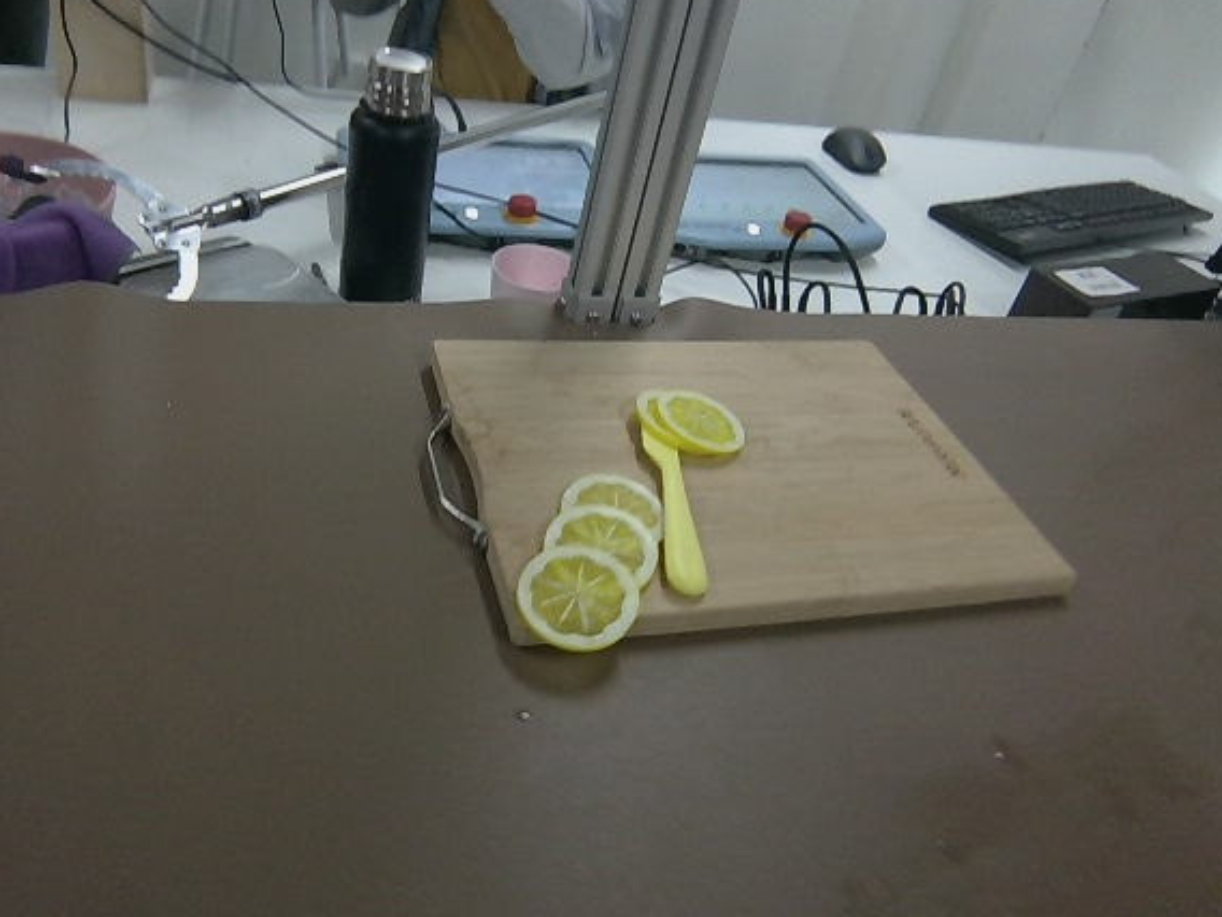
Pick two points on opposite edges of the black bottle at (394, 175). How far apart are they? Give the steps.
Physical size ≈ 6.7 cm
Edge pixels: (348, 172), (434, 178)
Size in the image = √((434 − 348)² + (178 − 172)²) = 86 px
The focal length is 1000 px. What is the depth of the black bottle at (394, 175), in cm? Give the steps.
Depth = focal length × physical size ÷ size in the image = 1000 × 6.7 ÷ 86 = 77.9 cm
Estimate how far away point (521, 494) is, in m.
0.536
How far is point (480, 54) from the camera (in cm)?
142.3
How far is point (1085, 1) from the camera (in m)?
2.226
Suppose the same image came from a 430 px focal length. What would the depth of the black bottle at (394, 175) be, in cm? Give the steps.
Depth = focal length × physical size ÷ size in the image = 430 × 6.7 ÷ 86 = 33.5 cm
